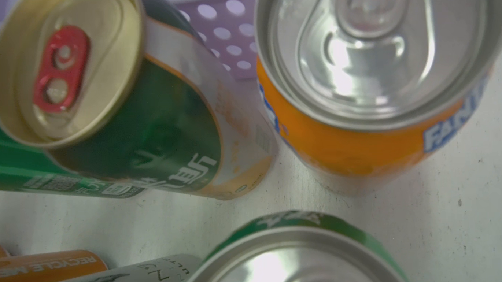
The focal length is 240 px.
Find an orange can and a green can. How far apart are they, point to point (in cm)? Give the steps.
Orange can: pixel (13, 272), depth: about 12.6 cm
Green can: pixel (110, 89), depth: about 6.6 cm
Gap in the image plane: about 11.6 cm
Depth gap = 12.6 - 6.6 = 6.0 cm
Straight-line distance = sqrt(gap in the image plane^2 + depth gap^2) = sqrt(11.6^2 + 6.0^2) = 13.1 cm
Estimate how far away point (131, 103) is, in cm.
6.7
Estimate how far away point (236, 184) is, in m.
0.14
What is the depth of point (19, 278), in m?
0.13
